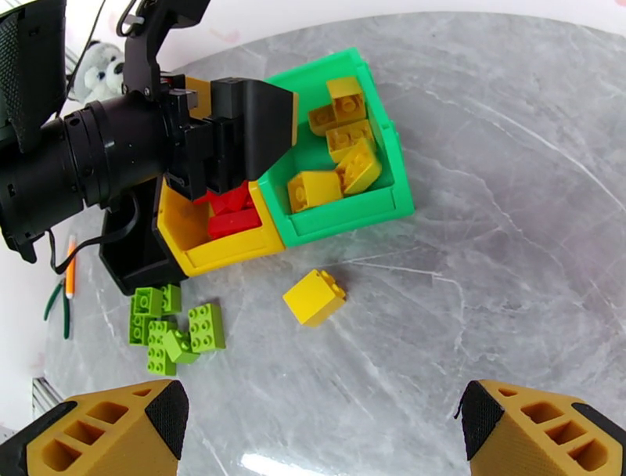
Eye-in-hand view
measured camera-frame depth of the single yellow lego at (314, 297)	27.6 centimeters
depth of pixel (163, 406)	7.6 centimeters
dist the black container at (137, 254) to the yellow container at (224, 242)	18.0 centimeters
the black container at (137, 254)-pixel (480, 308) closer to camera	pixel (480, 308)
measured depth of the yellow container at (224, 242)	31.3 centimeters
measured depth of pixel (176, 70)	59.2 centimeters
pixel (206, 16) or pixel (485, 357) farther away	pixel (206, 16)
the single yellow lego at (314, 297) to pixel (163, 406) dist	20.4 centimeters
